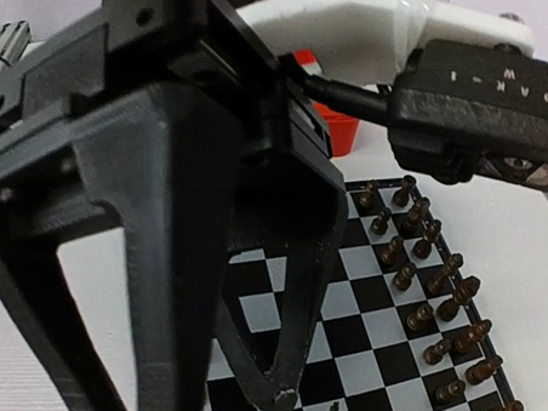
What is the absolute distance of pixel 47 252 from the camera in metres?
0.084

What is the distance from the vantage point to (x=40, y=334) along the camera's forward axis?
0.073 metres

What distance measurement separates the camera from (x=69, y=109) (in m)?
0.063

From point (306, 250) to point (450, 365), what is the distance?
23.4cm

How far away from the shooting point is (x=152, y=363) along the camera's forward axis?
65 millimetres

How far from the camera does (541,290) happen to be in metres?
0.368

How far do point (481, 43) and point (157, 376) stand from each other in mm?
92

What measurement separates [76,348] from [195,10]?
0.070 meters

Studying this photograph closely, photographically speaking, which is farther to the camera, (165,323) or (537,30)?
(537,30)

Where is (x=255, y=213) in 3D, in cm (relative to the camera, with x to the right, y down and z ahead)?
(-0.6, 0.3, 14.3)

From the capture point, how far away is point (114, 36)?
7.1 centimetres

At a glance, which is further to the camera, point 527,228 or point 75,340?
point 527,228

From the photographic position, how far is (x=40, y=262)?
0.265 ft

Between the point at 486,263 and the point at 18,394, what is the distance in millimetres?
445

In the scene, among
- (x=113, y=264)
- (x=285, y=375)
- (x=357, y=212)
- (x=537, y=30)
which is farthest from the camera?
(x=537, y=30)

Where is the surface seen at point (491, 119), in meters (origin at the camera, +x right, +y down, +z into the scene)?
(0.043, -0.018, 0.074)

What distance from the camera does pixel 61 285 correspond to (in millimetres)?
83

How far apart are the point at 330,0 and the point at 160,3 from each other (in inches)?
1.49

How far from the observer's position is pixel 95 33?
7.3 cm

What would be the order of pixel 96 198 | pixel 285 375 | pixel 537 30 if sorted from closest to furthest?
1. pixel 96 198
2. pixel 285 375
3. pixel 537 30

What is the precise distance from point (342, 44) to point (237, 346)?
10.4cm

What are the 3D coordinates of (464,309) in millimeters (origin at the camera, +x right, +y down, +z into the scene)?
(167, 91, 331)

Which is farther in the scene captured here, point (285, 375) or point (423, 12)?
point (285, 375)
